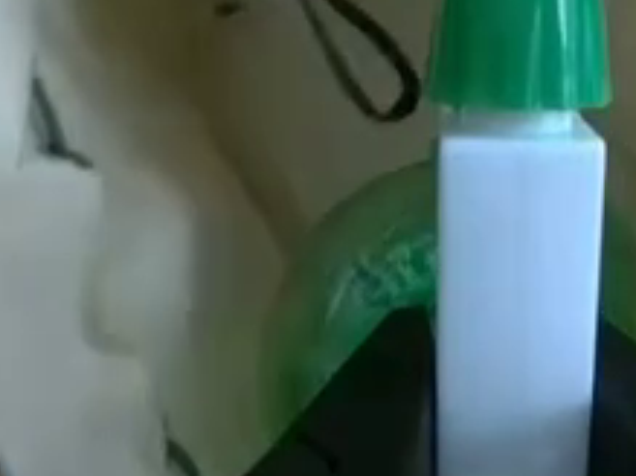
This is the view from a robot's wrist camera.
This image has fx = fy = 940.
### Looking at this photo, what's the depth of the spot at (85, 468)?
Approximately 158 millimetres

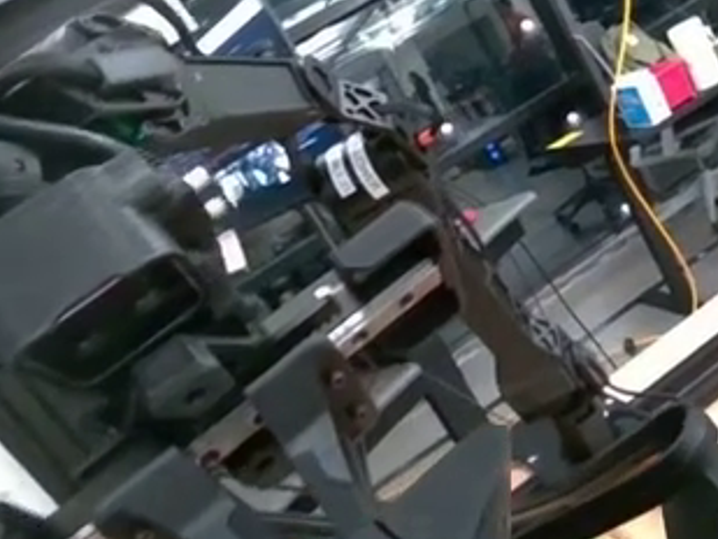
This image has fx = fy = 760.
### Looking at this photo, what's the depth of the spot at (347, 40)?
Approximately 3898 millimetres

